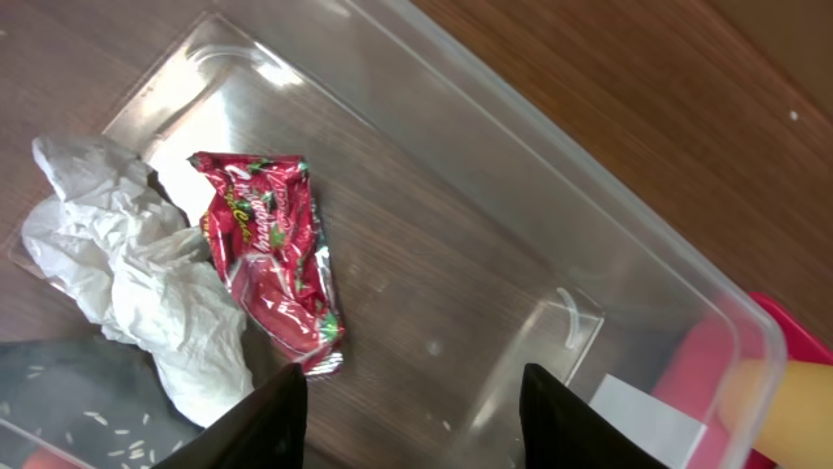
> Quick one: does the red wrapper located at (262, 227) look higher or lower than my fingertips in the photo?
Higher
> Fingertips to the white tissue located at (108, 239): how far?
About 15.9 centimetres
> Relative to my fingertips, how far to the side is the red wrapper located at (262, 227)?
Left: 7.5 centimetres
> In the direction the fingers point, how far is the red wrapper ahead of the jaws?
About 11.6 centimetres
